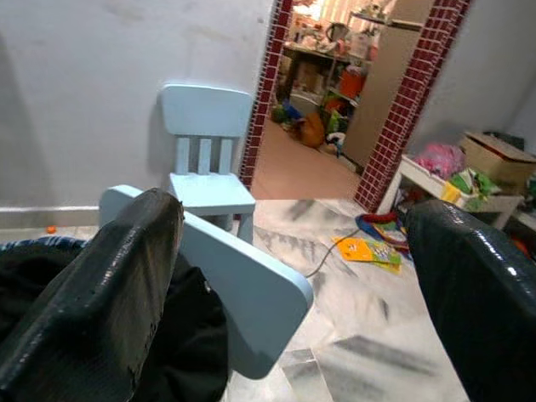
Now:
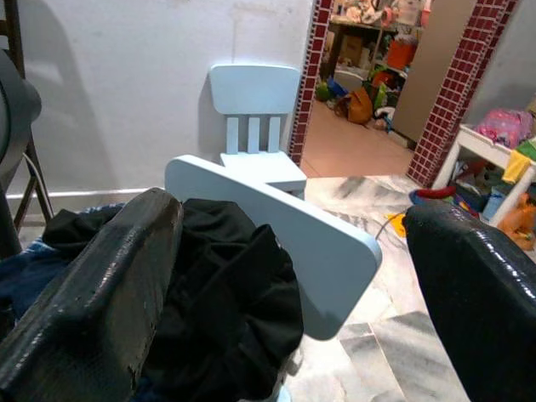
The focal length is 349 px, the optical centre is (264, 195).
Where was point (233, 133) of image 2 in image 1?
[184, 153]
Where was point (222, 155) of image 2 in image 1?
[172, 175]
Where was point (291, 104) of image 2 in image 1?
[243, 128]
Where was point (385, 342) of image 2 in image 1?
[326, 368]
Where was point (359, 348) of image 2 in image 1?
[300, 375]
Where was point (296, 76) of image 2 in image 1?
[249, 102]
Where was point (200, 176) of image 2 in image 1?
hidden
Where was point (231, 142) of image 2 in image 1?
[182, 162]
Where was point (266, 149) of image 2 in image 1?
[217, 170]
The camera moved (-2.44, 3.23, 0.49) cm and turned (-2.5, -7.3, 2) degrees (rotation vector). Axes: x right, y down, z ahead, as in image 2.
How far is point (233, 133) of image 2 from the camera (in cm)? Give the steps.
Match in image 1: (184, 153)
Lens distortion: small
Without the rotation = (184, 153) rotated by (2.5, 7.3, -2) degrees = (228, 141)
Disparity in y = 141 - 133 = 8 px, too small to triangulate
Estimated depth ≈ 140.4 cm
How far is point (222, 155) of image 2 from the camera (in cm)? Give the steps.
Match in image 1: (172, 175)
Lens distortion: small
Without the rotation = (172, 175) rotated by (2.5, 7.3, -2) degrees = (217, 163)
Disparity in y = 163 - 155 = 8 px, too small to triangulate
Estimated depth ≈ 142.0 cm
